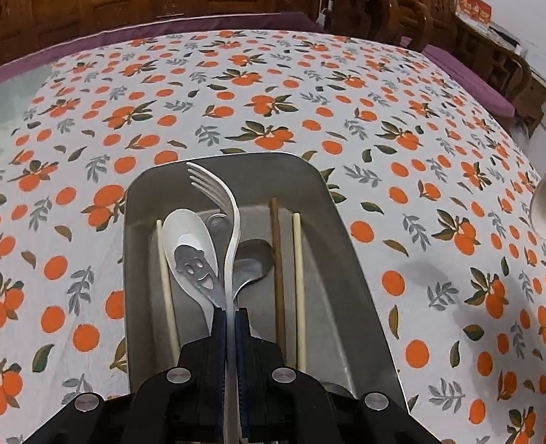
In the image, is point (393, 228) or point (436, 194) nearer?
point (393, 228)

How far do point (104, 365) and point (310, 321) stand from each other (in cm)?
13.6

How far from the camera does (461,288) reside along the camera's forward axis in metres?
0.218

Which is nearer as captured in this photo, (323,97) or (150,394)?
(150,394)

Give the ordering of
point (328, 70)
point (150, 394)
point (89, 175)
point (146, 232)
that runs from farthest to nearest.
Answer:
point (328, 70), point (89, 175), point (146, 232), point (150, 394)

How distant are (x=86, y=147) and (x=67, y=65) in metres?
0.307

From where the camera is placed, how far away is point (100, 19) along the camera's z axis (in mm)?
805

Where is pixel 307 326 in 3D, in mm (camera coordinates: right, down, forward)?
(24, 67, 183)

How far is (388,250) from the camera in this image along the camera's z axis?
230 millimetres

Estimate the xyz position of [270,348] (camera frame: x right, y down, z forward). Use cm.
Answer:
(0.0, 4.3, 9.4)

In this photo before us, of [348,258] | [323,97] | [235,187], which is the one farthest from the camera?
[323,97]

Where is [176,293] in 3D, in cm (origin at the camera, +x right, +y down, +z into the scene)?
(-6.3, 4.7, 18.2)

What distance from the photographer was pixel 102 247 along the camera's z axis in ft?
0.644

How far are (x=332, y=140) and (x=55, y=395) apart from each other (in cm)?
33.4

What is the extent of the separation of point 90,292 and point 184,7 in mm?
1151

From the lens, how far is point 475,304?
21.1cm

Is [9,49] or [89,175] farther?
[9,49]

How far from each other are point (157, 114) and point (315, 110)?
0.601 feet

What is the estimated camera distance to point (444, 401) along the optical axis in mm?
160

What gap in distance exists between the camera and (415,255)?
0.760 feet

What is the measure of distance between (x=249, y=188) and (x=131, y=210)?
0.088 meters

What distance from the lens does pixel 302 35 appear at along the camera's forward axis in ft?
1.728

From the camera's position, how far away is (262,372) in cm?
8.2
